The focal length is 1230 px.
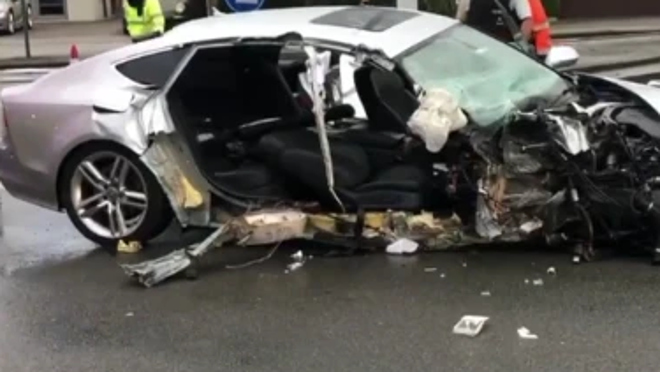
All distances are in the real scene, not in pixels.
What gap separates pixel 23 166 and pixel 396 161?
2577mm

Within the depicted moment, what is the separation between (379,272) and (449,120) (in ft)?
3.31

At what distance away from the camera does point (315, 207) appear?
7.68 meters

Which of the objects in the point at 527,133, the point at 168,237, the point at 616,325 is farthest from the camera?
the point at 168,237

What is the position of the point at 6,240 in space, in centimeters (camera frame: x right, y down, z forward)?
(-221, 38, 857)

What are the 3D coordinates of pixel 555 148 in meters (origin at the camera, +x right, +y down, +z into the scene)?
(1.28, -0.21, 6.90)

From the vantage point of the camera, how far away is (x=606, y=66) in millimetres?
19849

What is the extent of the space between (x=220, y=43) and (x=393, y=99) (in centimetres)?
115

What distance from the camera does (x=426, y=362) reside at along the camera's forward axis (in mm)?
5599

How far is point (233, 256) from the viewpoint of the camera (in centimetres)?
784

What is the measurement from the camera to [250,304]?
22.1 feet

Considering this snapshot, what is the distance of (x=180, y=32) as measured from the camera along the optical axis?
8138 mm

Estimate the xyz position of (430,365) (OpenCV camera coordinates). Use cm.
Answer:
(46, 82, 554)

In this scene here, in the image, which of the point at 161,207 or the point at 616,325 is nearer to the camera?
the point at 616,325

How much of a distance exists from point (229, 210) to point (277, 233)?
0.41m

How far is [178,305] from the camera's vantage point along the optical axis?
22.3 feet

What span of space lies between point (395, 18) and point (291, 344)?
284 cm

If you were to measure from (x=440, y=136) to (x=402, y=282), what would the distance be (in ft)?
2.84

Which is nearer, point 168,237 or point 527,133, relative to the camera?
point 527,133

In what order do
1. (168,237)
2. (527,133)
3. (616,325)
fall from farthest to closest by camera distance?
(168,237) > (527,133) > (616,325)

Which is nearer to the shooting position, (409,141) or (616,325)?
(616,325)

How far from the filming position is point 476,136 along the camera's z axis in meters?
7.02

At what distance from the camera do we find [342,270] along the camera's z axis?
735cm
